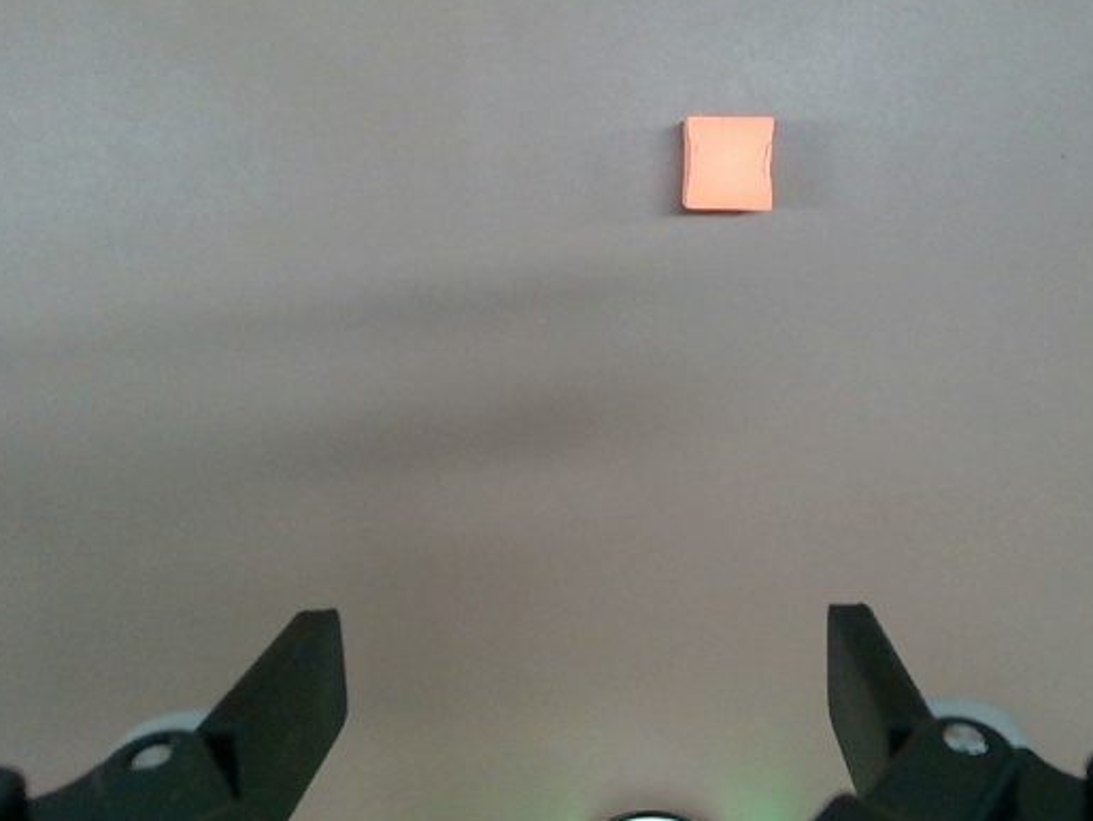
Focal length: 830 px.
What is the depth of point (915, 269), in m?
0.635
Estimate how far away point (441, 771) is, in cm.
72.9
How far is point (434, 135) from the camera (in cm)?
62.5
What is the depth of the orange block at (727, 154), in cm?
56.5
